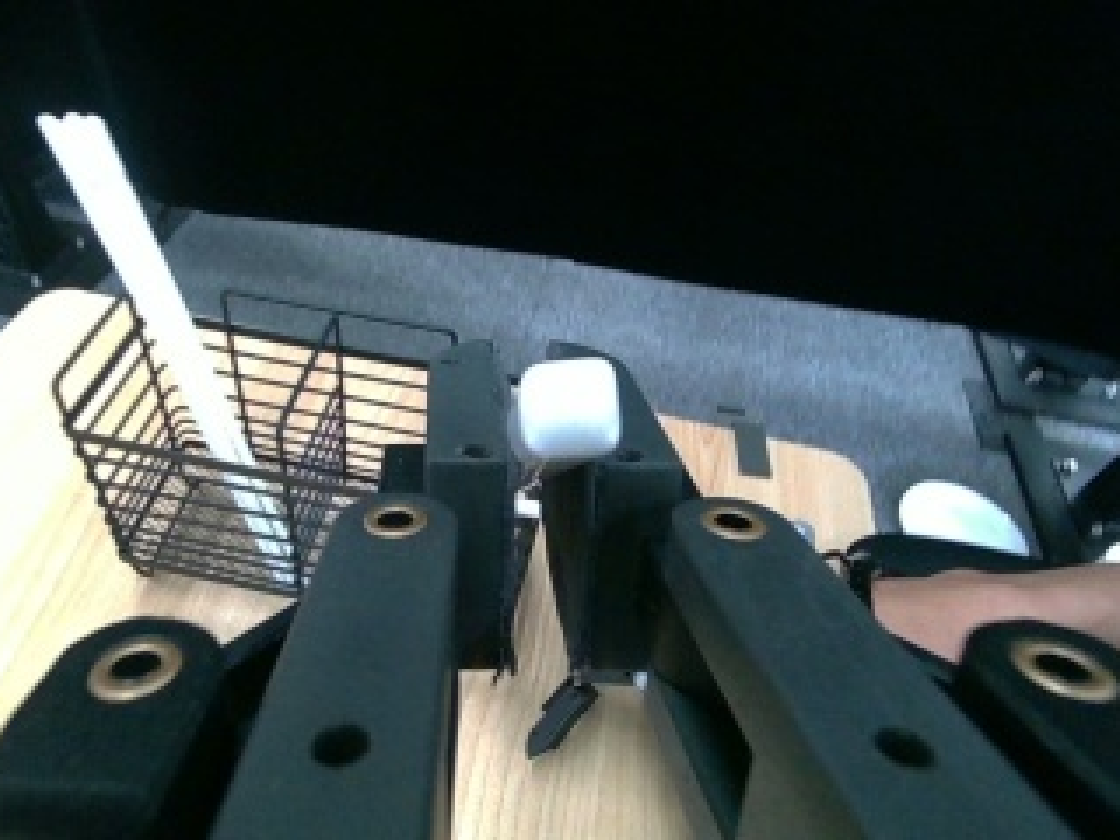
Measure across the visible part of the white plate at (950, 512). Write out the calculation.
Physical span ≈ 19.8 cm
Opposite edges: (901, 503), (1017, 525)
Span in the image = √((1017 − 901)² + (525 − 503)²) = 118 px
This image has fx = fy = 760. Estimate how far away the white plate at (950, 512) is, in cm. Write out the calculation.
Distance from the camera = focal length × physical span / span in the image = 760 × 19.8 / 118 = 127.5 cm
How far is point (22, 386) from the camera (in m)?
0.503
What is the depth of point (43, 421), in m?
0.484
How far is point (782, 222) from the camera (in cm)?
119.2
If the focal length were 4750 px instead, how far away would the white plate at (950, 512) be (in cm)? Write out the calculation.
Distance from the camera = focal length × physical span / span in the image = 4750 × 19.8 / 118 = 797.0 cm
